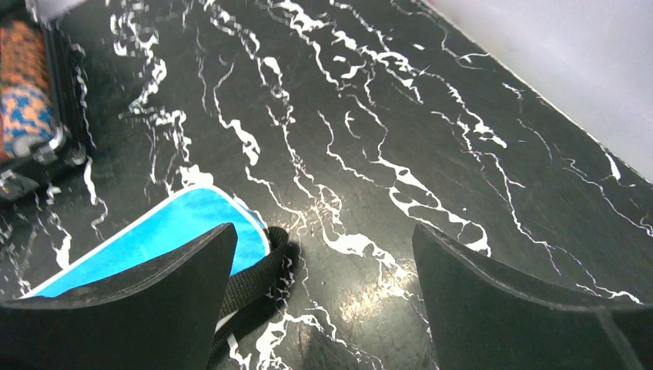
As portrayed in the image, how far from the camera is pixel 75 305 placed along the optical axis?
0.057 m

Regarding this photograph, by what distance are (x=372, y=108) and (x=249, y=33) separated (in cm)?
16.2

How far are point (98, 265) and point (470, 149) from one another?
10.67 inches

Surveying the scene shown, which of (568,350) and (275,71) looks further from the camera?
(275,71)

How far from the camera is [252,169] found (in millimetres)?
269

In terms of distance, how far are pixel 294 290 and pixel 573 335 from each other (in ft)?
0.610

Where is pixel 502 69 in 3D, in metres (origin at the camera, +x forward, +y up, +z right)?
(0.259, 0.093, 0.138)

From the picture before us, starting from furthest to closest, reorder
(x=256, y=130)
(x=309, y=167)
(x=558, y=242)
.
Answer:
(x=256, y=130) > (x=309, y=167) > (x=558, y=242)

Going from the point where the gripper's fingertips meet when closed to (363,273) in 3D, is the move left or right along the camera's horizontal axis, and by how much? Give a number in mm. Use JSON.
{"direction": "right", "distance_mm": 25}

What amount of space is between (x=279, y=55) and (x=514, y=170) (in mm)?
226

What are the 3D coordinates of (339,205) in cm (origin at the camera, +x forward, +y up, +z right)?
(24.1, -1.2, 0.9)

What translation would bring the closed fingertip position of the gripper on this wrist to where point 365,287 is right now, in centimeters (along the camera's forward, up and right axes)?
(6.5, -4.4, 2.6)

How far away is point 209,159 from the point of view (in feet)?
0.925

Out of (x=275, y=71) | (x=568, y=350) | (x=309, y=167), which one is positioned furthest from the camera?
(x=275, y=71)

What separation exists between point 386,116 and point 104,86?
0.302 metres

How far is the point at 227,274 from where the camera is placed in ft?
0.459

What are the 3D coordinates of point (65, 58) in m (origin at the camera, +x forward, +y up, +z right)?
(0.361, 0.143, -0.286)

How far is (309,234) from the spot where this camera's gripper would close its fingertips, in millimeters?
89

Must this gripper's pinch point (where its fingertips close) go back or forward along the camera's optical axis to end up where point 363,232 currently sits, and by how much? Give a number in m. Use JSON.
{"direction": "forward", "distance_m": 0.080}

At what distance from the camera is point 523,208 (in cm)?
21.4

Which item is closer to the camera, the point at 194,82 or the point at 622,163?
the point at 622,163

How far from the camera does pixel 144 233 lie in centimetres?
22.7

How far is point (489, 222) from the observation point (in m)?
0.215

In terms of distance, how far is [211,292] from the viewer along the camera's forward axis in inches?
4.71

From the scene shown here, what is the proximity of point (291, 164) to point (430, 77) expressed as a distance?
133 mm

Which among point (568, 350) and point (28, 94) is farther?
point (28, 94)

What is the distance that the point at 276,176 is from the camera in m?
0.262
